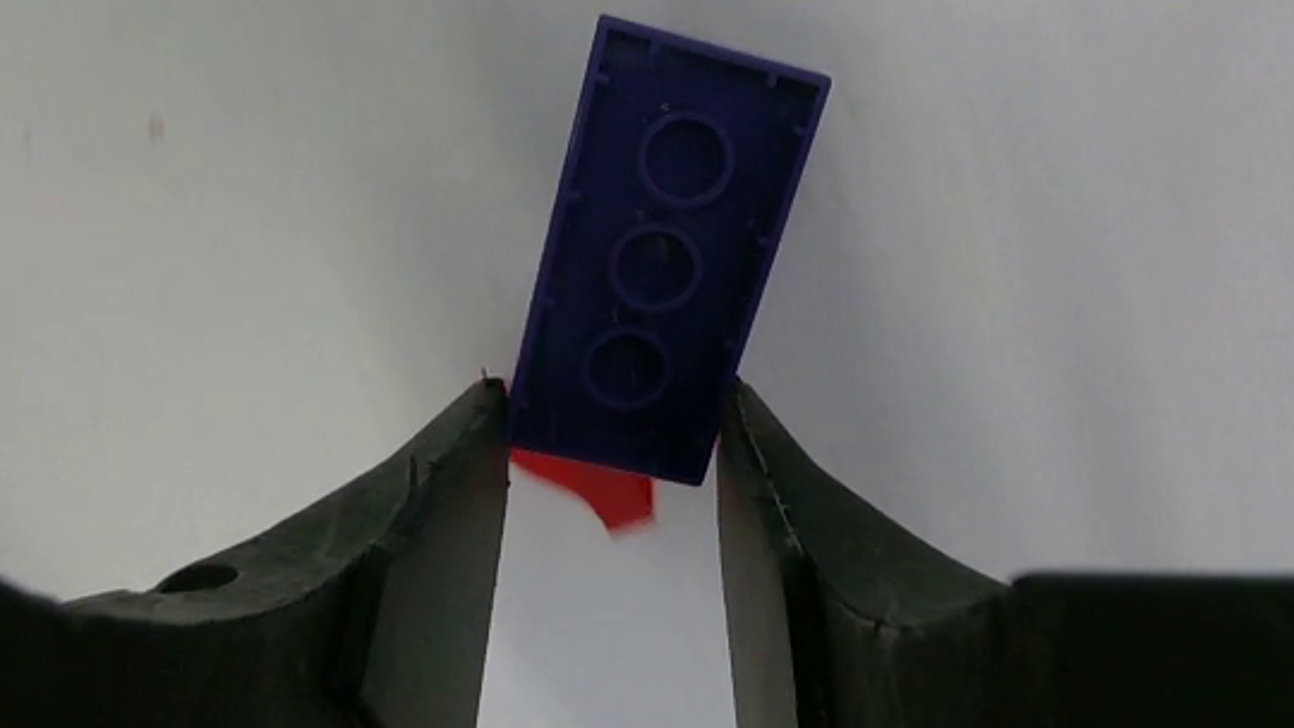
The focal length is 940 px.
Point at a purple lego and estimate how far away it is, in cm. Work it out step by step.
Pixel: (691, 132)
Edge pixels: (602, 462), (715, 49)
Size in pixels = sqrt((715 - 602)^2 + (462 - 49)^2) = 428 px
Actual size ≈ 6.5 cm
Distance = focal length * actual size / size in pixels = 940 * 6.5 / 428 = 14.3 cm
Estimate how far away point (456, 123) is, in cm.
16.1
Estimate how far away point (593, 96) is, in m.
0.127
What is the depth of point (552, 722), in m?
0.228
